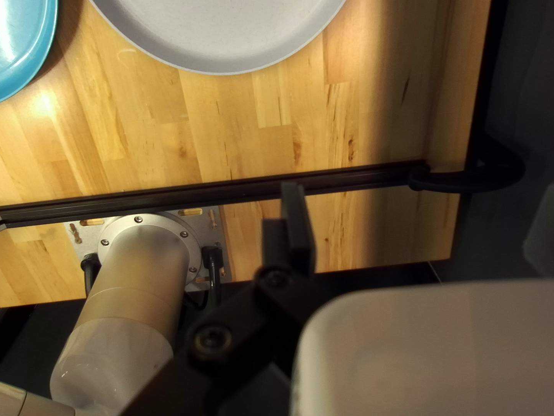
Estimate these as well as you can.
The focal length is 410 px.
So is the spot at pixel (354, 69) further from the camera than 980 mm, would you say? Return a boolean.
false
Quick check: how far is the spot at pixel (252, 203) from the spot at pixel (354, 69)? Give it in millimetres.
182
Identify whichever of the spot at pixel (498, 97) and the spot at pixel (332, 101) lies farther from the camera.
spot at pixel (498, 97)
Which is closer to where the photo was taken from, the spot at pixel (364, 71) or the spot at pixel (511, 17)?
spot at pixel (364, 71)
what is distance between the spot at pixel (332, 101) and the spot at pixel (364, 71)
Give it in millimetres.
42
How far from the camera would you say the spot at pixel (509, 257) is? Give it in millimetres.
568
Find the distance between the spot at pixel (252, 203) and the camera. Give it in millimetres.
478
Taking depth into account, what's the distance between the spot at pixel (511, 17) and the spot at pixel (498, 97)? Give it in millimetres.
95
